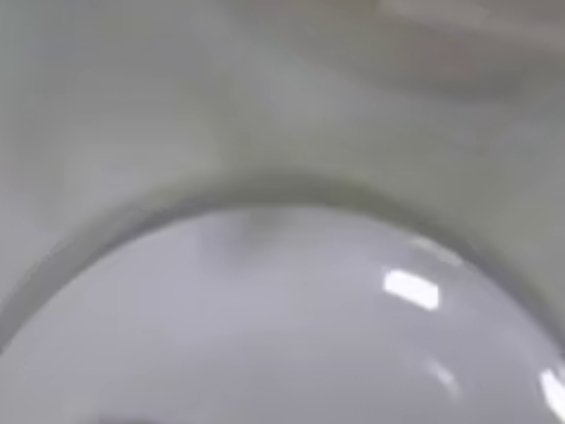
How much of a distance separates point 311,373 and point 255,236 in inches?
2.77

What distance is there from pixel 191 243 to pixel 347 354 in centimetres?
9.2

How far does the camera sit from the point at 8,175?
1.190 ft

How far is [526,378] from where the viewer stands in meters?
0.382

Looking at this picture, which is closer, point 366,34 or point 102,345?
point 102,345

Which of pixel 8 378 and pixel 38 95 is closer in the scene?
pixel 8 378

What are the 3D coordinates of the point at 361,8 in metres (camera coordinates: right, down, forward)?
(0.039, -0.105, 0.424)

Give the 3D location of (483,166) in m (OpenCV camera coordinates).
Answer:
(0.101, -0.022, 0.416)

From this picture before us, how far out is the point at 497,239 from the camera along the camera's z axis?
40.8cm

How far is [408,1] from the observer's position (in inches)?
10.77

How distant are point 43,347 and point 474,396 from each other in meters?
0.206

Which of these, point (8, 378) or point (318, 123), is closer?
point (8, 378)

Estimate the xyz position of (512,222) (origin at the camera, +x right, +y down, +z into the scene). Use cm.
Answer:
(11.5, 0.7, 41.2)

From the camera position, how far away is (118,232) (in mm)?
368

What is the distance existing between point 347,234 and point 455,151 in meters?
0.083

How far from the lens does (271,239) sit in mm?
366

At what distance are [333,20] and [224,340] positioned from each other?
6.97 inches

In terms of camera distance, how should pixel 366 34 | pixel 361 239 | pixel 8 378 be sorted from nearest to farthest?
pixel 8 378 < pixel 361 239 < pixel 366 34

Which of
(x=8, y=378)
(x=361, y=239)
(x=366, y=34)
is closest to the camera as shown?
(x=8, y=378)

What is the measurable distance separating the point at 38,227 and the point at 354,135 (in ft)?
0.540

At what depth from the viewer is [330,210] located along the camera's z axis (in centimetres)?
36.9

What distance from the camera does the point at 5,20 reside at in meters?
0.382

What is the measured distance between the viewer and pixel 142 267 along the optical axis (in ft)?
1.145
